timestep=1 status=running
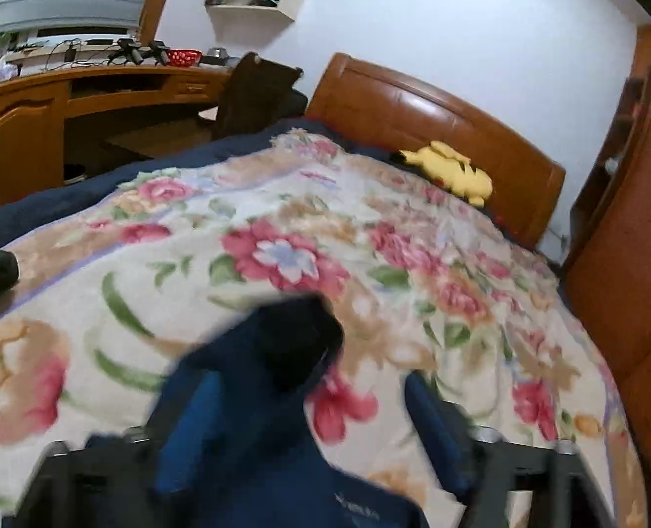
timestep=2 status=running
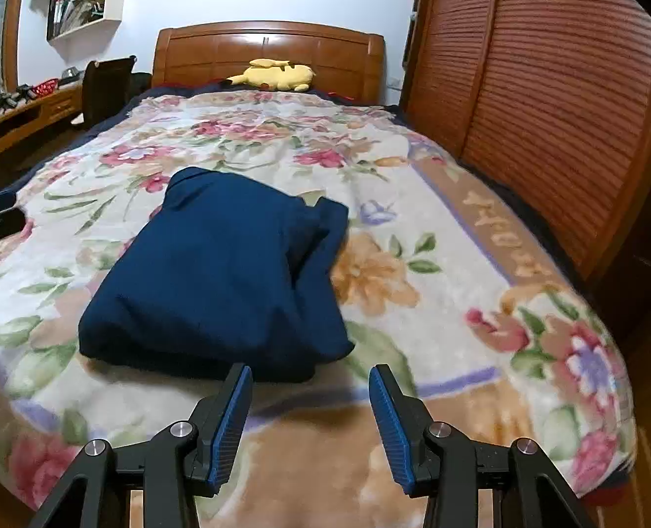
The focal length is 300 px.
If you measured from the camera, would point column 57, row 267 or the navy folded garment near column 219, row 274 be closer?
navy folded garment near column 219, row 274
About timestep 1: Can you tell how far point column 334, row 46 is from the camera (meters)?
1.35
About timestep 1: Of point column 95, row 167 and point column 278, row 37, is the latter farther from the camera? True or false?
true
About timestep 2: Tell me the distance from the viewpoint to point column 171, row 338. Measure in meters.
0.19
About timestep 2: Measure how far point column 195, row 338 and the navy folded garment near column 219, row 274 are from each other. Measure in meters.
0.06
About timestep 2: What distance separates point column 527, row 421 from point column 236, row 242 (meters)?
0.32
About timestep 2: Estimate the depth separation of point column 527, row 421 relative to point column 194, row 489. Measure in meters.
0.15
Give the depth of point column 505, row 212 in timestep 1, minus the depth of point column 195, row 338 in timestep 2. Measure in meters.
1.16
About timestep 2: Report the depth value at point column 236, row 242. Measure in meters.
0.27
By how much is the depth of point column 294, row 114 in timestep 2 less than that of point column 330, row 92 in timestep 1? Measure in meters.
0.27
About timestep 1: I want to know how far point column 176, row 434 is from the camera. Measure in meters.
0.06
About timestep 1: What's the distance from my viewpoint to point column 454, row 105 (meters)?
1.31
